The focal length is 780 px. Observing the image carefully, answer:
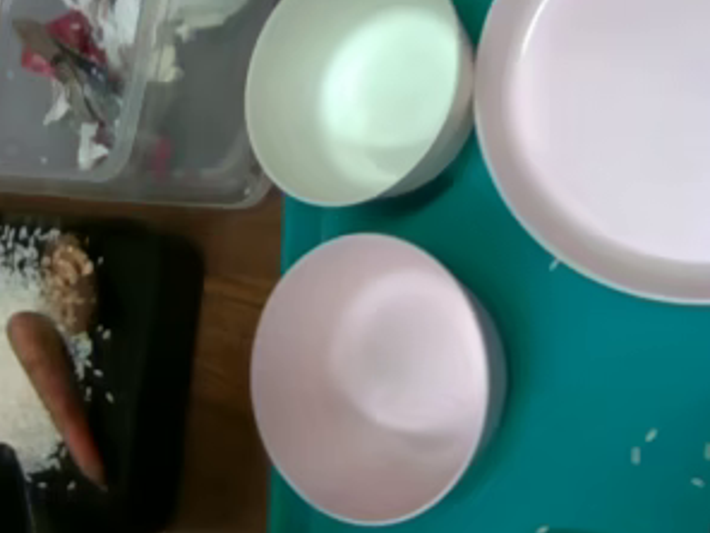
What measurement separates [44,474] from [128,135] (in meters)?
0.275

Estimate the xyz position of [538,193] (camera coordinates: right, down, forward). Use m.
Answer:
(0.080, -0.032, 0.335)

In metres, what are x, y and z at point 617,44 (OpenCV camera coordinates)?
(0.113, -0.096, 0.326)

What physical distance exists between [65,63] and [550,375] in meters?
0.321

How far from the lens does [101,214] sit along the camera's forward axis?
1.681ft

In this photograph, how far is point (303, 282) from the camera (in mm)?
366

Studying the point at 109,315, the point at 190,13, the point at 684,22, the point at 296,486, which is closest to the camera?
the point at 684,22

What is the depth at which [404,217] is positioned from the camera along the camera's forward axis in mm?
383

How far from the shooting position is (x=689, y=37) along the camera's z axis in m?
0.310

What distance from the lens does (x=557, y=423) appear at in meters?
0.334

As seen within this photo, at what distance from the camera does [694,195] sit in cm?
30.5

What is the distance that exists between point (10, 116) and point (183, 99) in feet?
0.606

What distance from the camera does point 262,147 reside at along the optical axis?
380 mm

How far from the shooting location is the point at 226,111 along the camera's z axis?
17.74 inches

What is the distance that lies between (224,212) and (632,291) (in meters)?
0.242

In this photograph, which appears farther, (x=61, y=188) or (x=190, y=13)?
(x=61, y=188)

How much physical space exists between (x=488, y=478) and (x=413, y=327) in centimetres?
7.4

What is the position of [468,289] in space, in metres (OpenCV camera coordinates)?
(0.048, 0.009, 0.329)

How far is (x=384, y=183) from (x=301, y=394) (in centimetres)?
10.9

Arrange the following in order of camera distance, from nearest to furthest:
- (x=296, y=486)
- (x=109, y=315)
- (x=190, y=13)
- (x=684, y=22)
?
(x=684, y=22) → (x=296, y=486) → (x=190, y=13) → (x=109, y=315)

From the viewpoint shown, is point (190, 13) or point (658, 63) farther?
point (190, 13)

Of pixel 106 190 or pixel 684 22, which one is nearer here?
pixel 684 22

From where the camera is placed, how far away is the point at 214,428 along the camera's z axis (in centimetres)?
44.4
